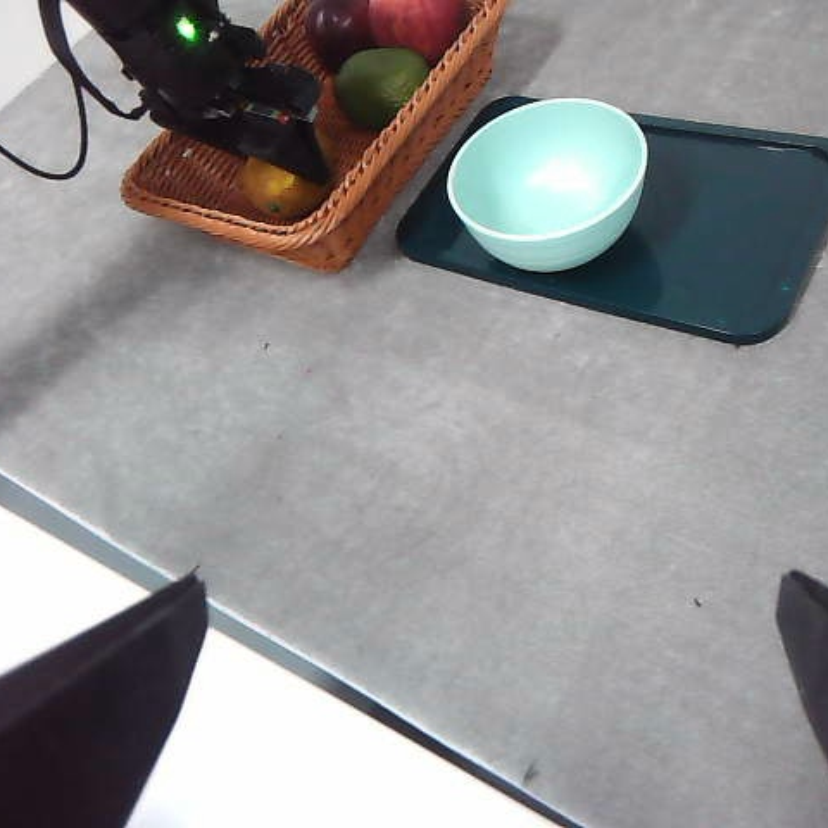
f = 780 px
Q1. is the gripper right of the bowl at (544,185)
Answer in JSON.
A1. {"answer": false}

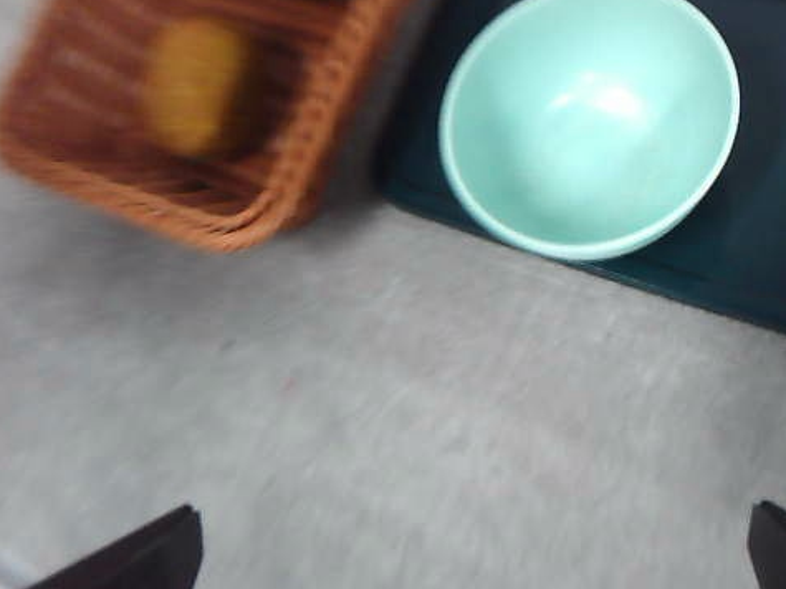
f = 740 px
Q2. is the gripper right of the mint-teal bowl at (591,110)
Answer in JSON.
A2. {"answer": false}

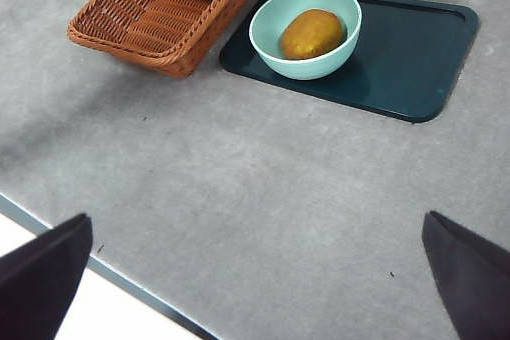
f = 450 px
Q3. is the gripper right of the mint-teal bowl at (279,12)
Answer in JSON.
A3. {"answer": false}

